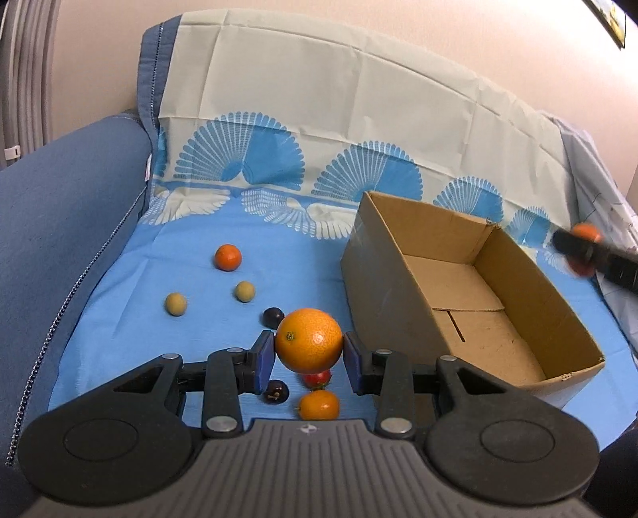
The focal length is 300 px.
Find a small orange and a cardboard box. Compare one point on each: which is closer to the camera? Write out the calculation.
Small orange: pixel (309, 338), depth ≈ 14.0 cm
Cardboard box: pixel (437, 281), depth ≈ 47.1 cm
Comparison: 14.0 < 47.1
Closer to the camera: small orange
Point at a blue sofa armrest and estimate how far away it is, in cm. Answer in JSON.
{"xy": [71, 200], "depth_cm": 26.5}
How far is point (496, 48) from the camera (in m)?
0.613
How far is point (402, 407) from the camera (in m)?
0.067
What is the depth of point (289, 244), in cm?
50.6
